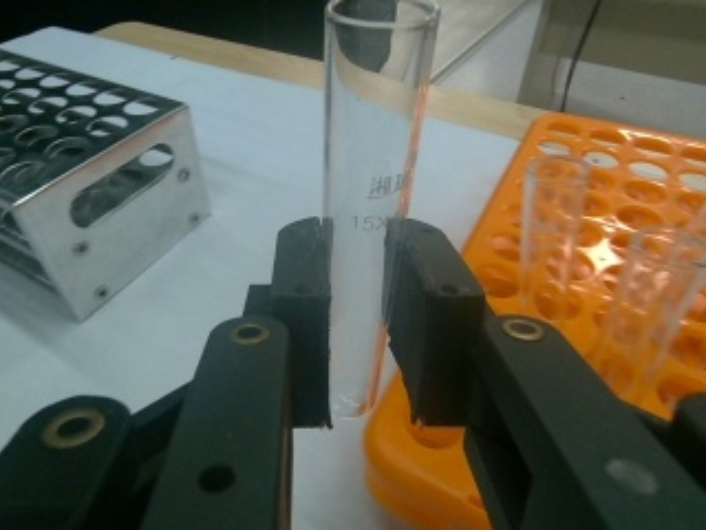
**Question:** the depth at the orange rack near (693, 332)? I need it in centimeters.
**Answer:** 17.5 cm

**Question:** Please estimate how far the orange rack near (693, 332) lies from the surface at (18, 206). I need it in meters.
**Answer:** 0.258 m

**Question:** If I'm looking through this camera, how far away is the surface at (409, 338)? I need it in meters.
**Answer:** 0.085 m

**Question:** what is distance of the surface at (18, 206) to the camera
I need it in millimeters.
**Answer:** 183 mm

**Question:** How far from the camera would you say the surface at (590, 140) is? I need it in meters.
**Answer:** 0.271 m

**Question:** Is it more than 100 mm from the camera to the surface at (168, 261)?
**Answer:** Yes

